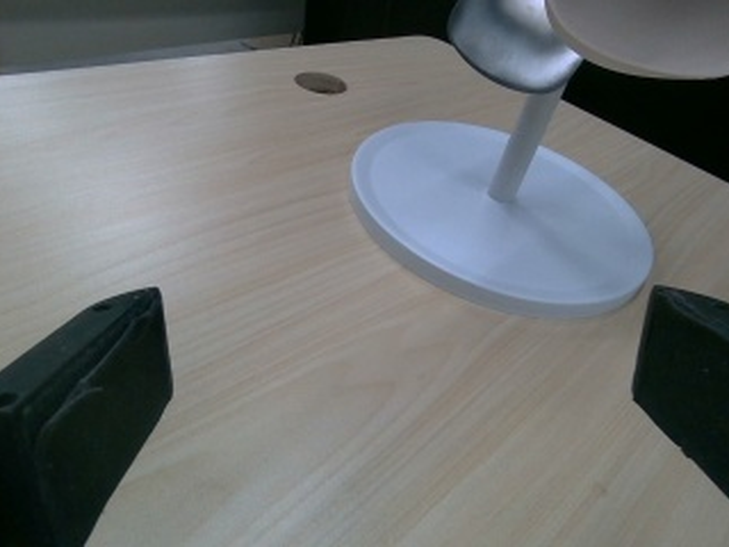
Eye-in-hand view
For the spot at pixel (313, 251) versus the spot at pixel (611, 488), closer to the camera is the spot at pixel (611, 488).
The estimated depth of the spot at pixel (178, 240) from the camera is 263mm.
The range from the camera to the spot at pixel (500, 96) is 520mm.
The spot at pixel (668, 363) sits 84mm from the camera.
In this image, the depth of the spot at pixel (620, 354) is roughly 266mm.
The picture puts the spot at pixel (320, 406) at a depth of 206mm.
